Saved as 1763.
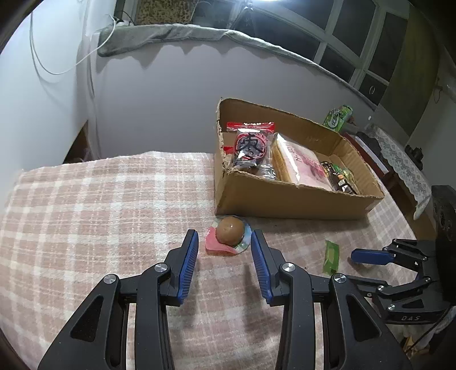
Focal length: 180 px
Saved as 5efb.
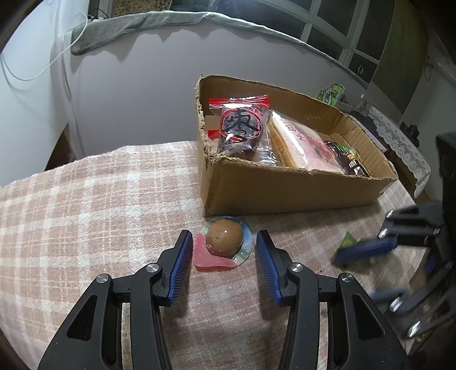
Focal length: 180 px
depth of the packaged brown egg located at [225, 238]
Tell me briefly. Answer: Depth: 11.7 centimeters.
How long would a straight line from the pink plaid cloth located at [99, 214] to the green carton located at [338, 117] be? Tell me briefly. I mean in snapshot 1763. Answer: The distance is about 99.3 centimeters.
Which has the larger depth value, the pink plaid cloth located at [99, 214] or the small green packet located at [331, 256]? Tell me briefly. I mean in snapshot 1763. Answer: The small green packet is deeper.
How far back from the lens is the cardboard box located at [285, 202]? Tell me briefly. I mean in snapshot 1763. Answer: About 16.4 centimeters.
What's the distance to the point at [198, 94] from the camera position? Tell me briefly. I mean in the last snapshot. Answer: About 14.0 centimeters from the camera.
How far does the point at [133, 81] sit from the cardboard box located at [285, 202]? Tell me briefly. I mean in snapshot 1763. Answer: Somewhere around 57.8 centimeters.
